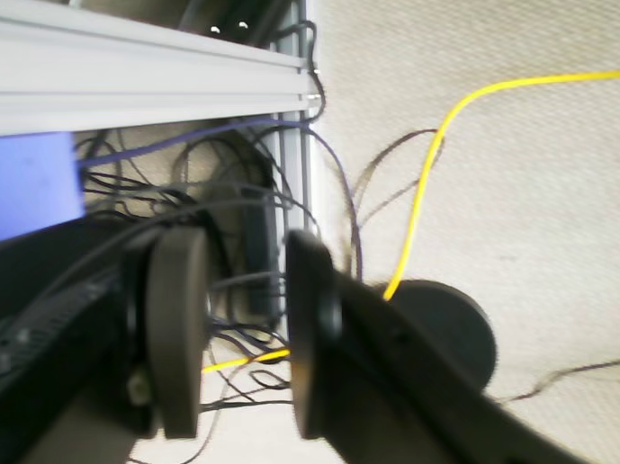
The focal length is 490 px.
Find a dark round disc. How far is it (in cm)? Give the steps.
Location: (457, 326)
Endpoints: (410, 280), (496, 365)
Size in the image = sqrt((496 - 410)^2 + (365 - 280)^2) = 121 px
Actual size ≈ 16.4 cm
Depth = focal length * actual size / size in the image = 490 * 16.4 / 121 = 66.4 cm
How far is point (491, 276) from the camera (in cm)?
66.3
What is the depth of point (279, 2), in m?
0.531
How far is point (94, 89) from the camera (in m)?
0.285
